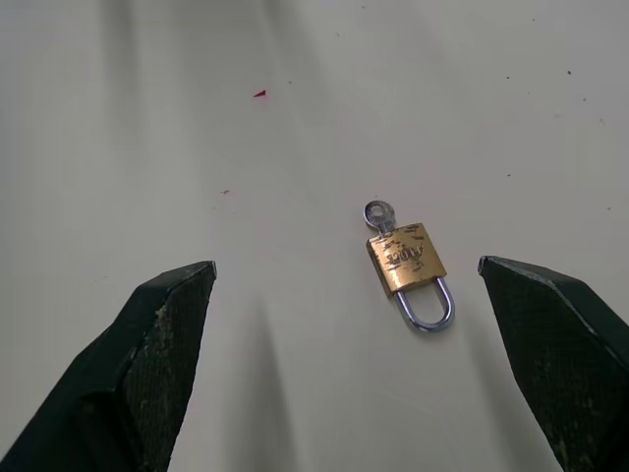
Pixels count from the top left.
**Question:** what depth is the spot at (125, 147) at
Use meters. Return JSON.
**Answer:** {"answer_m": 0.177}

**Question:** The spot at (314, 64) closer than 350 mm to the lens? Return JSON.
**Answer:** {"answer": true}

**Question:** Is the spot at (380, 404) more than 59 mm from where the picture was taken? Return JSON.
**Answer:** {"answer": true}

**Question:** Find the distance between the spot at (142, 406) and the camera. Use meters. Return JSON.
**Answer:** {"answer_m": 0.063}

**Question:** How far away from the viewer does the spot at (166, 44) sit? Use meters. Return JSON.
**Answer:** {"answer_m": 0.202}

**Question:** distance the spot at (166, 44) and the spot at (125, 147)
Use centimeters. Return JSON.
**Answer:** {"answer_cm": 6.6}

